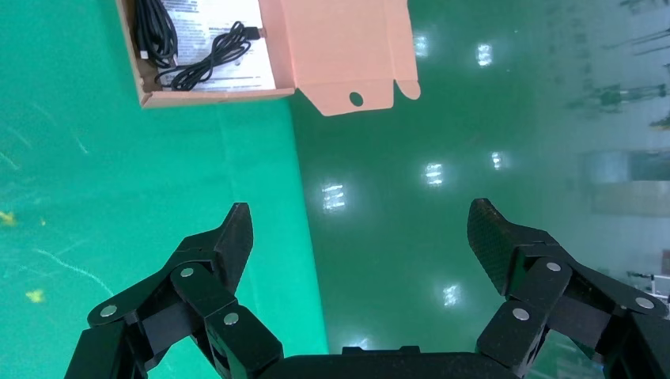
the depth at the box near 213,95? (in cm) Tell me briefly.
It's roughly 40 cm from the lens.
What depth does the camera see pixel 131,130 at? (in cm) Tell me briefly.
38 cm or so.
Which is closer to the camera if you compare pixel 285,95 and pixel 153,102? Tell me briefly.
Pixel 153,102 sits closer.
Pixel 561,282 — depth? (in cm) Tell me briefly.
Roughly 9 cm from the viewpoint.
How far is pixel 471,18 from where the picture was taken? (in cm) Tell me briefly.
It's about 68 cm away.
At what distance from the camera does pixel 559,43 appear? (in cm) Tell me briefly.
Maybe 81 cm.
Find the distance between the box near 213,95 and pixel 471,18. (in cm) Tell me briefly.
Approximately 55 cm.
